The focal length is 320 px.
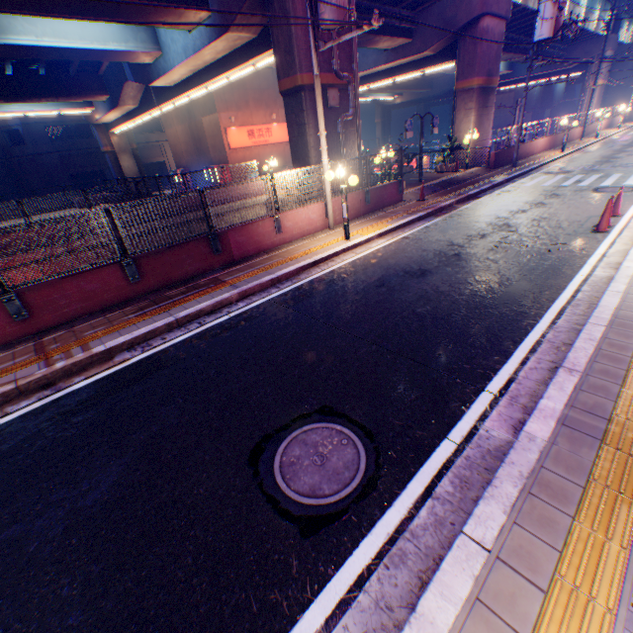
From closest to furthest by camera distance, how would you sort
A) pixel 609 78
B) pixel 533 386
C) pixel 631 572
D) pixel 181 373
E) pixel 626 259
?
pixel 631 572
pixel 533 386
pixel 181 373
pixel 626 259
pixel 609 78

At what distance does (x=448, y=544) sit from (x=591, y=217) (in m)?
11.8

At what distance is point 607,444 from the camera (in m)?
3.11

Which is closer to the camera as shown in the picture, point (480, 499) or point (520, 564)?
point (520, 564)

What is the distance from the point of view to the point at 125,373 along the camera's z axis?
5625mm

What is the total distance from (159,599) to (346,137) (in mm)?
14800

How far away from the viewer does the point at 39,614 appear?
265 cm

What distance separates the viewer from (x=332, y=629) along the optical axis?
2334 mm

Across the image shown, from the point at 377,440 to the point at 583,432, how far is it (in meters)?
2.10

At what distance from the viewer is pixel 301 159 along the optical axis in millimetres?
12930

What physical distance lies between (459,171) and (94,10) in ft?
62.4

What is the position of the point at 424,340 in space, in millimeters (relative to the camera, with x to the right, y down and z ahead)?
(1838, 411, 5371)

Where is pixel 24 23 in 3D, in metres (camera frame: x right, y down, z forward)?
(-11.74, -11.78, 12.71)

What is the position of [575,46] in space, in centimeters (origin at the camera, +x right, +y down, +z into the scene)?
(2990, -3116, 3659)

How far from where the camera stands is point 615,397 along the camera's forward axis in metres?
3.60

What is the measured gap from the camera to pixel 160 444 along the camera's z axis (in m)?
4.09

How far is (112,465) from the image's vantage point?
3.90 m

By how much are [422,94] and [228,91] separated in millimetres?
38365

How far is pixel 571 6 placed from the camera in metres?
27.0

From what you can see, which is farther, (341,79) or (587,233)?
(341,79)

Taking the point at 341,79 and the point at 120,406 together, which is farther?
the point at 341,79

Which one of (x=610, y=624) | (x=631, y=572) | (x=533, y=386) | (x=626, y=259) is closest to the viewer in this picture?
(x=610, y=624)

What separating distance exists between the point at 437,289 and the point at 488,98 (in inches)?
819
